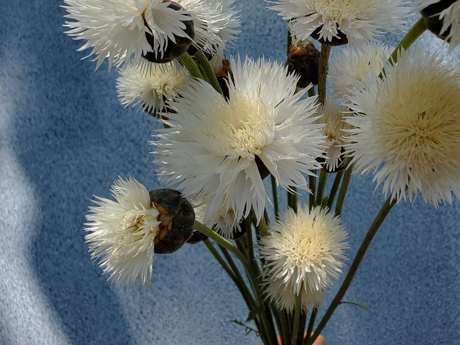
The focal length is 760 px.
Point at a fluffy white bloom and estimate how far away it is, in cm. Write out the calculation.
Pixel: (240, 136)
Edges: (160, 171), (315, 106)
Size in pixels = √((315 - 160)² + (171 - 106)²) = 168 px
True size ≈ 8.9 cm
Distance from the camera = focal length × true size / size in pixels = 760 × 8.9 / 168 = 40.3 cm
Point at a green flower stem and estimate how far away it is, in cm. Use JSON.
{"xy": [344, 284], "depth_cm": 48.3}
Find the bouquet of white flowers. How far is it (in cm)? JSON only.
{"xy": [289, 113], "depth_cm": 40.8}
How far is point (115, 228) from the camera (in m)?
0.418
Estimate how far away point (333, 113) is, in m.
0.467
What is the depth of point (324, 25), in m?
0.406
